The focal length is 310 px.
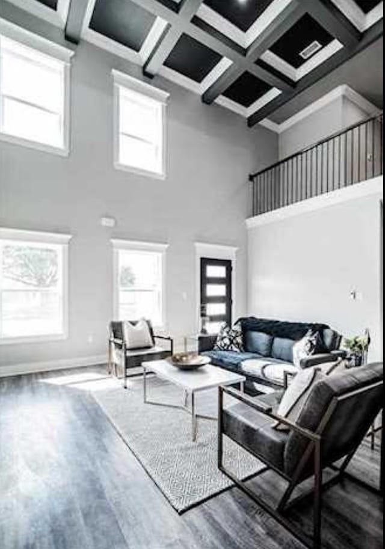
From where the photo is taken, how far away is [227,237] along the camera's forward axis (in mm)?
7516

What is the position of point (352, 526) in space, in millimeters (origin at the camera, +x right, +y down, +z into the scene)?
(942, 1481, 1845)

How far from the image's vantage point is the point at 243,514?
1935 millimetres

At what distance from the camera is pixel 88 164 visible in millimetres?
5668

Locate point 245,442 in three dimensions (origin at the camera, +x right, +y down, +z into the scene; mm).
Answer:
(365, 1163, 2176)

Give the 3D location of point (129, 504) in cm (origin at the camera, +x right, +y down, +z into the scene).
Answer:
(-41, 149, 203)

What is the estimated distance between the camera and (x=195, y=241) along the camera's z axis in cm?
699

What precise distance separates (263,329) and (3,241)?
14.3 feet

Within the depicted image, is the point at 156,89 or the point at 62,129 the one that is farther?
the point at 156,89

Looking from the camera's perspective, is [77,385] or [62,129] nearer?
[77,385]

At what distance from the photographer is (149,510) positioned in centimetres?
198

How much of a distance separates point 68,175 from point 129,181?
113cm

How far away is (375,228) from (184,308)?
12.6ft

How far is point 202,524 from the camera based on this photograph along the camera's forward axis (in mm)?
1859

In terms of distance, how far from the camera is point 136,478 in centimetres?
231

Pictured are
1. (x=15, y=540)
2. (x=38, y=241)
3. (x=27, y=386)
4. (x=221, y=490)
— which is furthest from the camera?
(x=38, y=241)

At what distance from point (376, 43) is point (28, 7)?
6054 millimetres

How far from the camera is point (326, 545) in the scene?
1722 mm

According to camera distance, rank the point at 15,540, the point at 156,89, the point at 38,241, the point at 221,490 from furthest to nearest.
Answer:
the point at 156,89, the point at 38,241, the point at 221,490, the point at 15,540

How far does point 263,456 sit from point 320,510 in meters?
0.40

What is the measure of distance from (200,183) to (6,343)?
492 cm

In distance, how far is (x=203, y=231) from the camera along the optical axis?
714 cm

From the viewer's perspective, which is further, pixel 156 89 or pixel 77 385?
pixel 156 89
